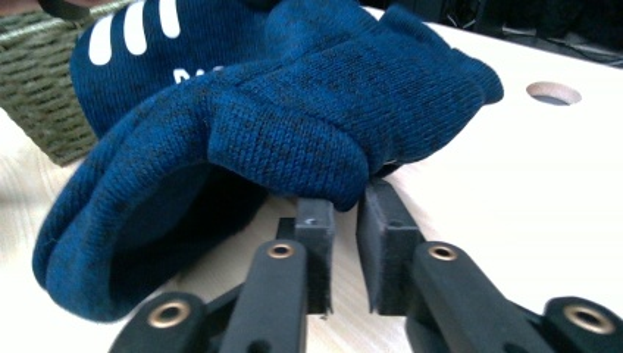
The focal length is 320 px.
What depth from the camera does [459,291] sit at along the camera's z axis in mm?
56

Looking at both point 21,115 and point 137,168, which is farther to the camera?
point 21,115

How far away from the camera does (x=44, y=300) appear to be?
0.223 m

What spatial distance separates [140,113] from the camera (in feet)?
0.312

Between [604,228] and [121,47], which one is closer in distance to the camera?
[121,47]

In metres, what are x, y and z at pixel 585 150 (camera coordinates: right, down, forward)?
(0.232, -0.022, 0.268)

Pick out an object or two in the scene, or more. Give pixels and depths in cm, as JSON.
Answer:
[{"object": "hat", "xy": [294, 124], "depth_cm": 8.6}]

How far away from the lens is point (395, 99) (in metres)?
0.098

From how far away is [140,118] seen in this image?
9.5cm

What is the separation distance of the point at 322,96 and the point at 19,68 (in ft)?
1.047

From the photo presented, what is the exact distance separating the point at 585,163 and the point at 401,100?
25.2cm

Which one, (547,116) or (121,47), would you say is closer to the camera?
(121,47)

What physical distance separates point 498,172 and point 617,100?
6.53 inches

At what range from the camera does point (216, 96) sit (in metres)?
0.088

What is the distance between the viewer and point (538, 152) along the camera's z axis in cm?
27.1

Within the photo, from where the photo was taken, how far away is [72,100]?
1.007 ft

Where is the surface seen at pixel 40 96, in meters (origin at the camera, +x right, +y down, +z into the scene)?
(-0.248, -0.073, 0.290)

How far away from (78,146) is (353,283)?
1.018 ft
